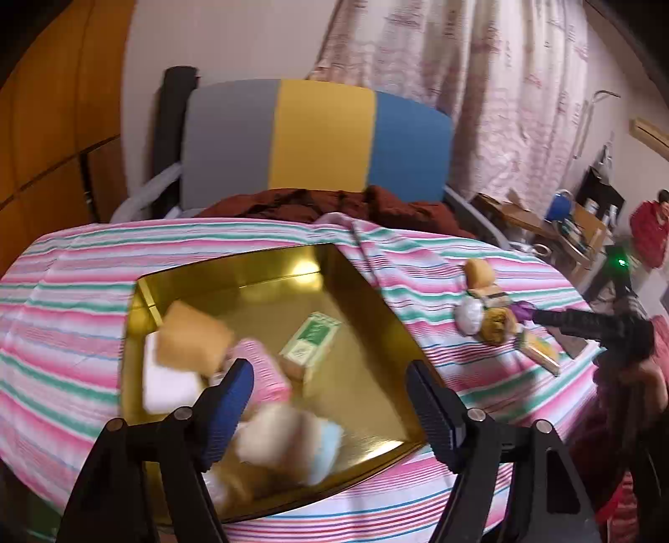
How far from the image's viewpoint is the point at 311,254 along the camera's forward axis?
0.351 m

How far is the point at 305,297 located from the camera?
340 mm

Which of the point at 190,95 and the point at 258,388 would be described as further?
the point at 190,95

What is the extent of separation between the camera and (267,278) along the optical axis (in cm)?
34.9

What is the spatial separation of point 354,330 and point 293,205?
0.507 metres

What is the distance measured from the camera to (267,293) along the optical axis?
336mm

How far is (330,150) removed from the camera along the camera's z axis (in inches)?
33.94

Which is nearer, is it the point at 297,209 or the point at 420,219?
the point at 420,219

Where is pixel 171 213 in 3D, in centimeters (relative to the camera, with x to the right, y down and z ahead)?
(-66.2, -33.3, 90.2)

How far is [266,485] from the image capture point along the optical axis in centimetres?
16.5

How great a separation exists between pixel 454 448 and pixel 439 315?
1.056 ft

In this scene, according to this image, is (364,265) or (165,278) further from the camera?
(364,265)

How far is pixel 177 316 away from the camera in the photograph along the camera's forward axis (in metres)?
0.212

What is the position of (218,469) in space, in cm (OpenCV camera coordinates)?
(-9.3, 15.0, 16.5)

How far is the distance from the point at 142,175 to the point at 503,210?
1.826 metres

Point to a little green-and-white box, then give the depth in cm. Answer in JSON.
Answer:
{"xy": [312, 341], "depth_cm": 24.6}

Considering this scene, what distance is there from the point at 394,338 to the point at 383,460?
12.8 centimetres

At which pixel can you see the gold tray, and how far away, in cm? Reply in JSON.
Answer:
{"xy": [376, 301], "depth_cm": 28.4}

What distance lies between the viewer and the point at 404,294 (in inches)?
14.26

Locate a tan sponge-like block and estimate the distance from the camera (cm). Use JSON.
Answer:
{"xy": [195, 341], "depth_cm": 20.7}

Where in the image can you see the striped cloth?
(75, 301)

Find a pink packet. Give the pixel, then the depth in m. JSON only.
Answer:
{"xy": [268, 368], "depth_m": 0.213}
